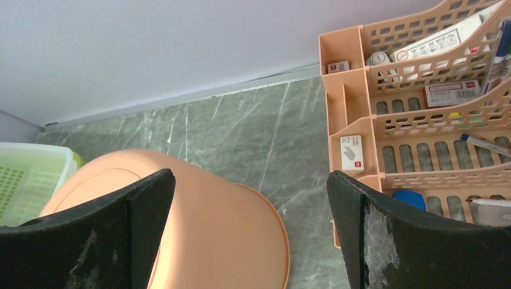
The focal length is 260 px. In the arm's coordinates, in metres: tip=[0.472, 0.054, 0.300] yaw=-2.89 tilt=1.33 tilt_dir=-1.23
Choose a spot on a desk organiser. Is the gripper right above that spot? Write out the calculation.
Desk organiser: pixel (417, 159)
Spot straight below the gripper: (323, 233)
Gap right in the image ≈ 0.148 m
Gap up in the image ≈ 0.097 m
Image right, in the arm's axes = (cos(yaw), sin(yaw)) = (cos(-2.89), sin(-2.89)) = (-0.969, -0.249)
Image up, in the arm's axes = (-sin(yaw), cos(yaw)) = (0.249, -0.969)
Move = gap right × image right + gap up × image up = 0.148 × (-0.969, -0.249) + 0.097 × (0.249, -0.969) = (-0.119, -0.131) m
Goal = tip + move = (0.472, 0.054) + (-0.119, -0.131) = (0.353, -0.077) m
Length of the move = √((-0.119)² + (-0.131)²) = 0.177 m
Lined up (within 0.02 m)? 0.177 ≥ 0.02, so no
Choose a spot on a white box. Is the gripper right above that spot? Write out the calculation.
White box: pixel (352, 153)
Spot straight below the gripper: (323, 233)
Gap right in the image ≈ 0.058 m
Gap up in the image ≈ 0.104 m
Image right, in the arm's axes = (cos(yaw), sin(yaw)) = (cos(-2.89), sin(-2.89)) = (-0.969, -0.249)
Image up, in the arm's axes = (-sin(yaw), cos(yaw)) = (0.249, -0.969)
Move = gap right × image right + gap up × image up = 0.058 × (-0.969, -0.249) + 0.104 × (0.249, -0.969) = (-0.030, -0.115) m
Goal = tip + move = (0.472, 0.054) + (-0.030, -0.115) = (0.442, -0.061) m
Length of the move = √((-0.030)² + (-0.115)²) = 0.119 m
Lined up (within 0.02 m)? 0.119 ≥ 0.02, so no
